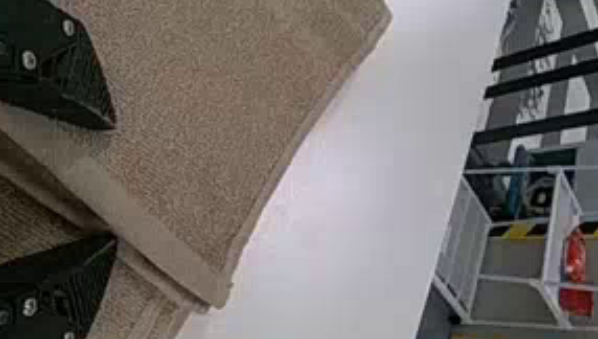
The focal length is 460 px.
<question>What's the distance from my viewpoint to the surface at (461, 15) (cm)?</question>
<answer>I'd estimate 52.2 cm.</answer>
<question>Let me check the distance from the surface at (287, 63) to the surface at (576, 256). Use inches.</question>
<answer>Straight line: 73.0 in.</answer>
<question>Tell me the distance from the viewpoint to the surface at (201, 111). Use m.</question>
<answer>0.228 m, roughly.</answer>
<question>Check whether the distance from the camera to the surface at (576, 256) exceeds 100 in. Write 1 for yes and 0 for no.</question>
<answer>0</answer>
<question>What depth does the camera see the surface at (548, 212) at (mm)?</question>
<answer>Its depth is about 2270 mm.</answer>
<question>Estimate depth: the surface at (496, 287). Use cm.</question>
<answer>Maybe 205.6 cm.</answer>
